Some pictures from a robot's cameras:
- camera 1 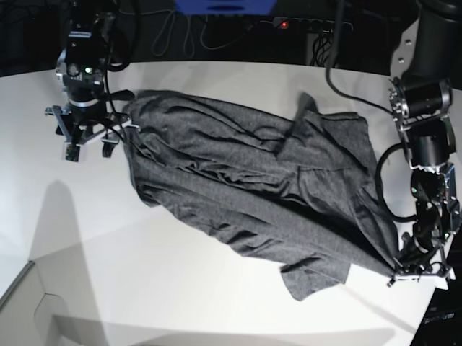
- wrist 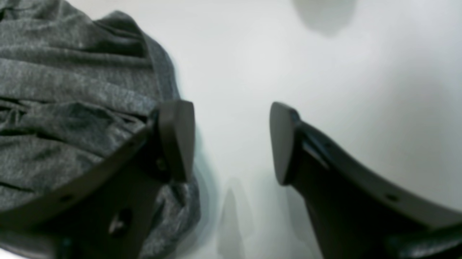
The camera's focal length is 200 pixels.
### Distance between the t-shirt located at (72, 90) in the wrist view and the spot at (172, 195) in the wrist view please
5.2 inches

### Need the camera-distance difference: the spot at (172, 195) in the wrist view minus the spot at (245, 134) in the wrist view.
-1.0 inches

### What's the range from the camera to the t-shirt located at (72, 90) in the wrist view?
7.0 inches

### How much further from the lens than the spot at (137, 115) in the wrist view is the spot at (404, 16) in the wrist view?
2.2 inches

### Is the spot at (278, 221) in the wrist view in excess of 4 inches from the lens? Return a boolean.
True

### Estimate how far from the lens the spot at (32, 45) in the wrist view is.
7.3 inches

